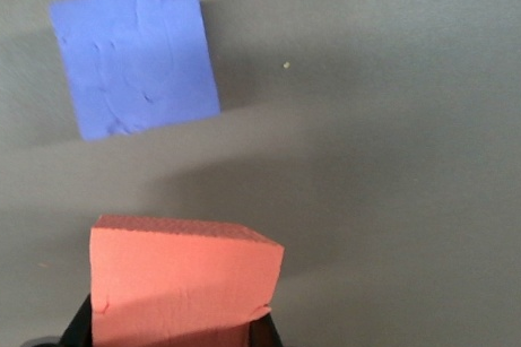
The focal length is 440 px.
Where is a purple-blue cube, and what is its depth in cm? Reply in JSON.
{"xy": [133, 44], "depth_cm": 18.5}
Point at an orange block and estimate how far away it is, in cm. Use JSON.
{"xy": [181, 286], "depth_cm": 13.4}
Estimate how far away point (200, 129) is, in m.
0.252
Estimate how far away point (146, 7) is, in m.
0.182
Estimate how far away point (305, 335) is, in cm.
28.4
